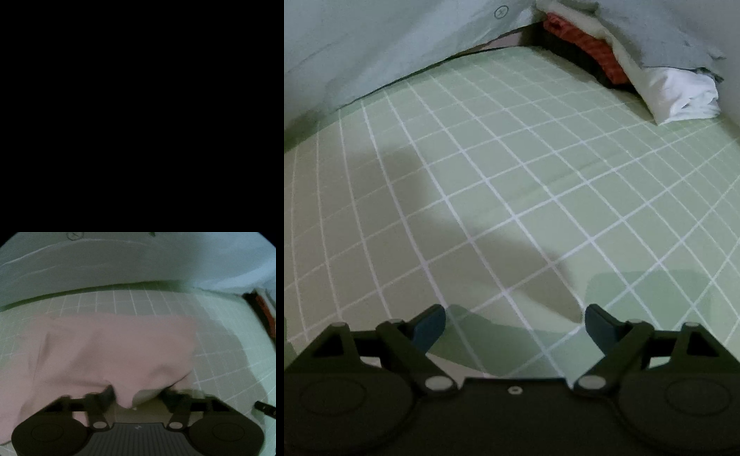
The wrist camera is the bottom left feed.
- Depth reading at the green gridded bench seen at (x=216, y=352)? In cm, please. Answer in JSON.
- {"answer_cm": 24.0}
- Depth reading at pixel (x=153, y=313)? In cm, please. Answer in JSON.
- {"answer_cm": 26.1}
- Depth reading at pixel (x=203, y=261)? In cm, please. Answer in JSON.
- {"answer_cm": 23.1}
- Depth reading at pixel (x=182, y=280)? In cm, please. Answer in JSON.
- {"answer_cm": 30.5}
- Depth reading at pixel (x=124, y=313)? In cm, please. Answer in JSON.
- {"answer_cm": 24.7}
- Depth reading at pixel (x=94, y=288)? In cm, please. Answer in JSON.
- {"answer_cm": 27.8}
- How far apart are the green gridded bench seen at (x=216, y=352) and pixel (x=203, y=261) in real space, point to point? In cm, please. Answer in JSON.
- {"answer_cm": 23.6}
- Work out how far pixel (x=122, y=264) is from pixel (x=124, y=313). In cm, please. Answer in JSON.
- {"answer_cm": 11.3}
